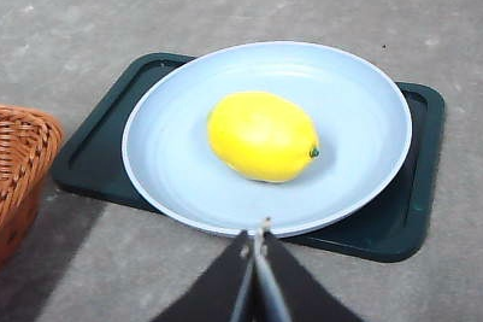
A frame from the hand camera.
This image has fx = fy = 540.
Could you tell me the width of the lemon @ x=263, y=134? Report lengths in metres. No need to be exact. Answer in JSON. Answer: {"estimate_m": 0.07}
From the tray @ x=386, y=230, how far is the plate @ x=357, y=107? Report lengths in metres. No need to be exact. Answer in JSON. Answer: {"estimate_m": 0.11}
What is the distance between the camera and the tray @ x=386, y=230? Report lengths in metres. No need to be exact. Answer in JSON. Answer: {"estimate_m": 0.33}
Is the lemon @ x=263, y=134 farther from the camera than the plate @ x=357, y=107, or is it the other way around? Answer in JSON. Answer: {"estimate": "plate"}
